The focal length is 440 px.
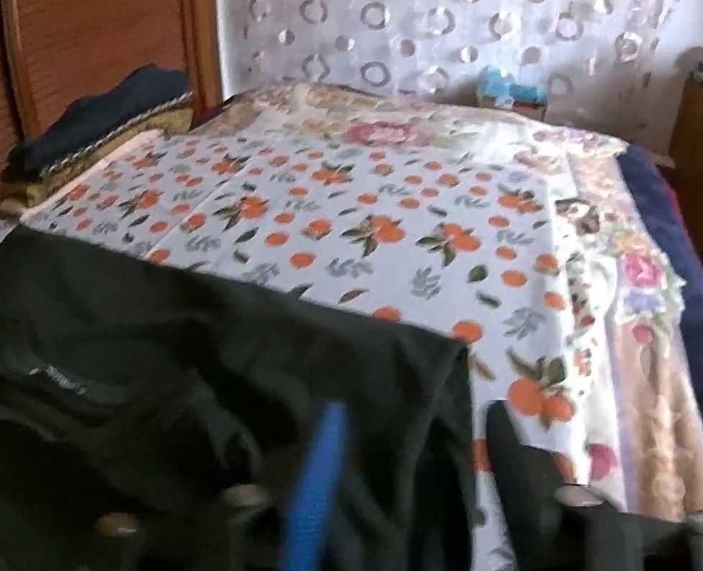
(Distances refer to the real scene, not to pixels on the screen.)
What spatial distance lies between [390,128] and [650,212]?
0.804 m

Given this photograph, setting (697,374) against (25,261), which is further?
(697,374)

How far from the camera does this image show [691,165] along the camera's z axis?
150.7 cm

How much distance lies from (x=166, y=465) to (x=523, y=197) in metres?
0.436

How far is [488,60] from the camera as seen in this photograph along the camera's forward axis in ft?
6.220

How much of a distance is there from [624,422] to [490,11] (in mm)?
1945

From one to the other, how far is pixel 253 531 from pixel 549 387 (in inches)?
10.23

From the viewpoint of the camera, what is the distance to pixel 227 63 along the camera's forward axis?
2268mm

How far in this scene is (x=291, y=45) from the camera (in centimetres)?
211.9

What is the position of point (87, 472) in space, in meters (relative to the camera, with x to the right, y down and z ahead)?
(-0.154, 0.102, 0.210)

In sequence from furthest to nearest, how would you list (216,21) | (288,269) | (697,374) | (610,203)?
(216,21), (610,203), (697,374), (288,269)

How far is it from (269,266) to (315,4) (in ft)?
6.883

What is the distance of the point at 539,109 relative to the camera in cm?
180.5

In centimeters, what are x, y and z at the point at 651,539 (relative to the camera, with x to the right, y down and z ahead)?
(5.3, 4.6, 5.9)

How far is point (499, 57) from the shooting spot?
6.129ft

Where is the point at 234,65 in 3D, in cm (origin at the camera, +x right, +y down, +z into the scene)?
(-68.0, -122.4, 226.8)

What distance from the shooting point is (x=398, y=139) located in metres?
1.274

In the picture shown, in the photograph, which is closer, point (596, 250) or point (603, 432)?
point (603, 432)

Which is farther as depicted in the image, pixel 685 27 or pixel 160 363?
pixel 685 27

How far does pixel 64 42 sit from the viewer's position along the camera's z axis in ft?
2.774

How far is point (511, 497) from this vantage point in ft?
0.258

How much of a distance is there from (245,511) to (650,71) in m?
2.314

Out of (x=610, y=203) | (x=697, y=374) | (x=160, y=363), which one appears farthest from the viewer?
(x=610, y=203)
